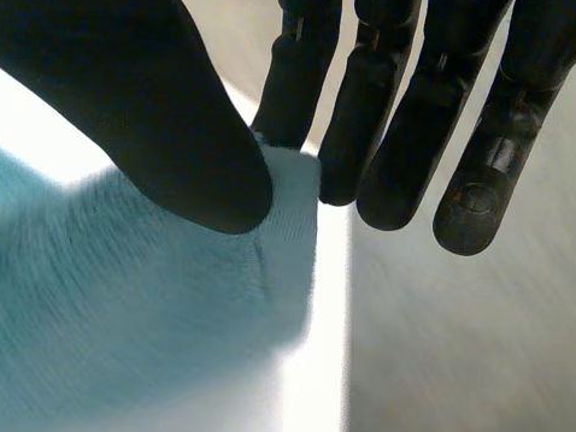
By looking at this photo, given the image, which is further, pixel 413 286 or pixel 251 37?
pixel 413 286

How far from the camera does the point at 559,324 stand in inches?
25.93

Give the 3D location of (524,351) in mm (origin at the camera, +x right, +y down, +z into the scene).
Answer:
(365, 210, 698)

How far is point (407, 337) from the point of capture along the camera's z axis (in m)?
0.768

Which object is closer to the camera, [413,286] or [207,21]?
[207,21]

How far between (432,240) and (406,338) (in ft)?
0.622

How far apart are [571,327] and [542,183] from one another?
22.3cm

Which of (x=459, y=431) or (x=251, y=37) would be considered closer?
(x=251, y=37)

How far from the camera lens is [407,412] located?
82.5 cm

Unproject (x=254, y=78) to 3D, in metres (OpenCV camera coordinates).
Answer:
(-0.042, -0.175, 0.620)

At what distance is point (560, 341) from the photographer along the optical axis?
663 millimetres

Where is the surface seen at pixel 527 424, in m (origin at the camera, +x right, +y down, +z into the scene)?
(0.392, 0.342, 0.736)

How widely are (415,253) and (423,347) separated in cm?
18.1

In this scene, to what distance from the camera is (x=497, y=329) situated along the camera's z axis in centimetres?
71.4

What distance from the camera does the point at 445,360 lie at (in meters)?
0.765

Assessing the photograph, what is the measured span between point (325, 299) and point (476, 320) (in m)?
0.441

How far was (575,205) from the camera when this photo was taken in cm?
58.6

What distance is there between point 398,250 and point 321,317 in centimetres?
37.8

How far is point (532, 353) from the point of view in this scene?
27.20 inches

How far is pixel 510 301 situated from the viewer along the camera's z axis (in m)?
0.686

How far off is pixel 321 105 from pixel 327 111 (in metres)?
0.011
